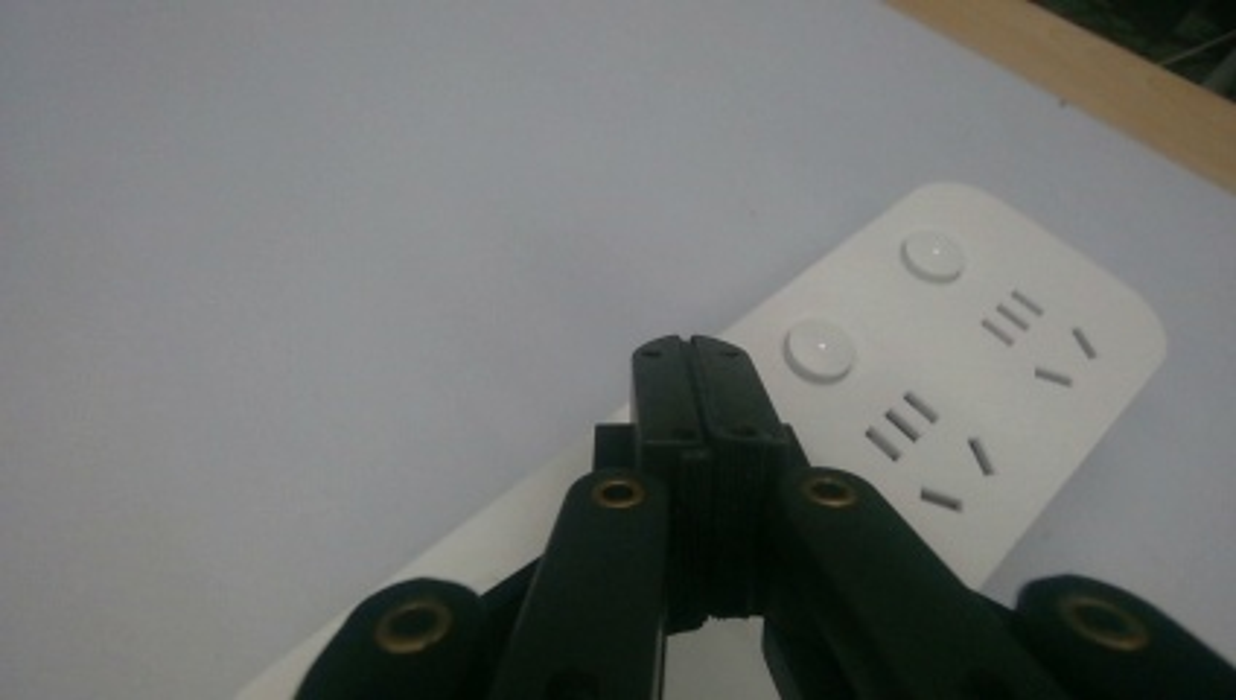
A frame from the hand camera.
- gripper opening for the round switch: 1.5 cm.
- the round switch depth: 13.5 cm.
